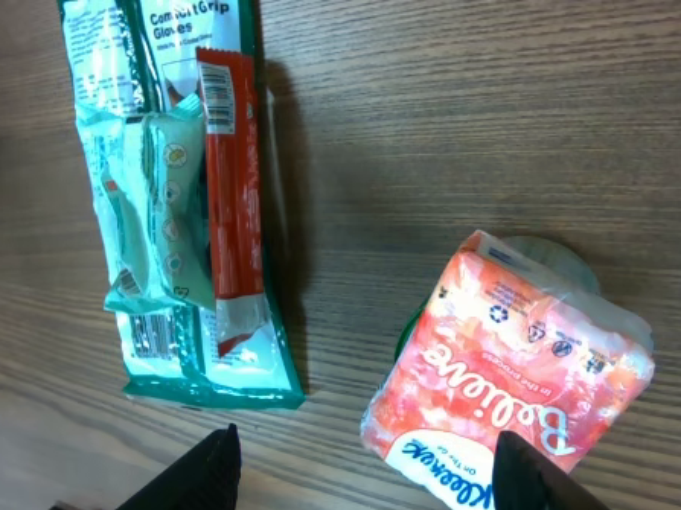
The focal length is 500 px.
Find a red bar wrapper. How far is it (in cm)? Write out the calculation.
Pixel: (232, 181)
Endpoints: (225, 50), (244, 340)
Apparent span = sqrt((244 - 225)^2 + (340 - 50)^2) = 291 px
Real span ≈ 14.8 cm
Depth = focal length * real span / apparent span = 500 * 14.8 / 291 = 25.4 cm
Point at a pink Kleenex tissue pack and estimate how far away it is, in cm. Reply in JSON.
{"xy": [508, 366], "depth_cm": 12.5}
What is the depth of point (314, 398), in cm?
30.2
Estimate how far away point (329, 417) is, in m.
0.301
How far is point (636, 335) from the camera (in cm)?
11.6
